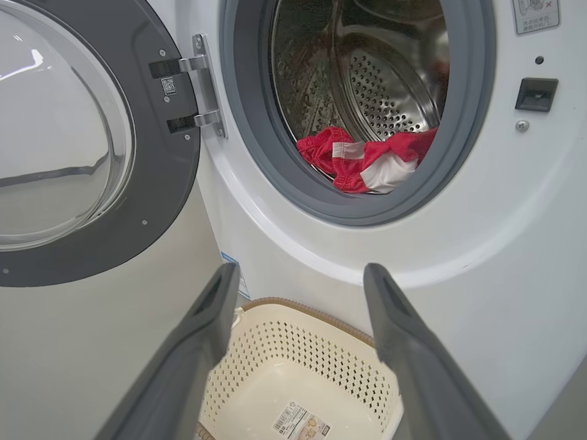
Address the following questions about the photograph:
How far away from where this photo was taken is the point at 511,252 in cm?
24.4

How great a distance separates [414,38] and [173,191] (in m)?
0.48

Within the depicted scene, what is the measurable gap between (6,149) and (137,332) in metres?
0.44

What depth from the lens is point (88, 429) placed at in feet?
1.58

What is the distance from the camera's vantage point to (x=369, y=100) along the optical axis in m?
0.61

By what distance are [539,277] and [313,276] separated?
0.27 m

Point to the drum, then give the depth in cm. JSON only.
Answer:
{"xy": [388, 88], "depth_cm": 59.2}

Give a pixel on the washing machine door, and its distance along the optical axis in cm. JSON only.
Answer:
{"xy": [161, 196], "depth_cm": 46.0}

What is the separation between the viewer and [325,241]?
16.75 inches

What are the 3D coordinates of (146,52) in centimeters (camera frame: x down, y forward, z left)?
(-20.7, 37.6, 18.1)

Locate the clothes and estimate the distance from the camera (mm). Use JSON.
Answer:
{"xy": [369, 160], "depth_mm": 398}

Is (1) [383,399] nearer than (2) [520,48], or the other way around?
(2) [520,48]

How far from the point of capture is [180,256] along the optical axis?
0.85 m

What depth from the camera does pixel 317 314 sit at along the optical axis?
0.47m

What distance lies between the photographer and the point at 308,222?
433 millimetres

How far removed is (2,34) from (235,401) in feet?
1.85

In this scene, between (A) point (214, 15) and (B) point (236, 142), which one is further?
(B) point (236, 142)

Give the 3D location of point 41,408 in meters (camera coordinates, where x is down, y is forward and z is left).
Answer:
(0.326, 0.510, 0.433)

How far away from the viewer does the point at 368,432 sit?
0.43 metres

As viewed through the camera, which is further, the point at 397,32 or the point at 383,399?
the point at 397,32
